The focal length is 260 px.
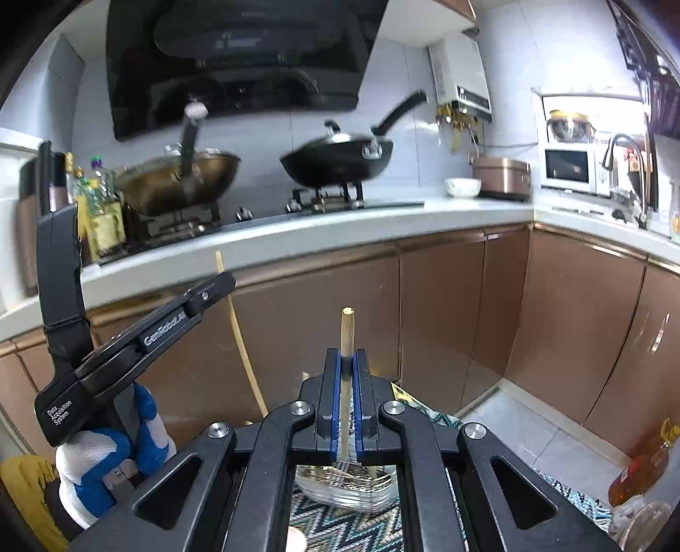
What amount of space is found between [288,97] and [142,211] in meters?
0.62

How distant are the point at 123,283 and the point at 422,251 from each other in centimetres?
53.4

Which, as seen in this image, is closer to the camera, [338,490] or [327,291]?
[338,490]

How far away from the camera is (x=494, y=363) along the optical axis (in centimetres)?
86.4

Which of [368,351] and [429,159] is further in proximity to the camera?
[429,159]

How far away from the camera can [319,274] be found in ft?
1.38

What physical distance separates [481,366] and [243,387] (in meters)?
0.77

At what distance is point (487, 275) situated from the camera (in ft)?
2.14

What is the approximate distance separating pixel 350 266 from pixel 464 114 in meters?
1.26

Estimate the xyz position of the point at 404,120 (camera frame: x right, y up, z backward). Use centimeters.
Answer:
(27.4, 78.5, -101.7)

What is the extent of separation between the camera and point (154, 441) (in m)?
0.11

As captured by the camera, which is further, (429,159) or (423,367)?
(429,159)

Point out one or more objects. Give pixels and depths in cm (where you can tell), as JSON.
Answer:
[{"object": "black wok", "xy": [335, 157], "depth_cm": 56.6}, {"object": "white counter", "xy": [297, 229], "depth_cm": 37.7}, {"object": "zigzag cloth", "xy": [340, 526]}, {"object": "oil bottle", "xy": [636, 466]}, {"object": "brass pan", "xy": [175, 179], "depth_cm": 40.8}, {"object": "white spoon", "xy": [296, 541]}]

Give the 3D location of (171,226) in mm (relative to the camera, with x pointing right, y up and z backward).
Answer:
(-426, 153, -525)

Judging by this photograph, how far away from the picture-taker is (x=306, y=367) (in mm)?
464

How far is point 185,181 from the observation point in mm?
425

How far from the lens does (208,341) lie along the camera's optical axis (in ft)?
1.20

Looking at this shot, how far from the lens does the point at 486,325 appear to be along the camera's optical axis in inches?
28.79
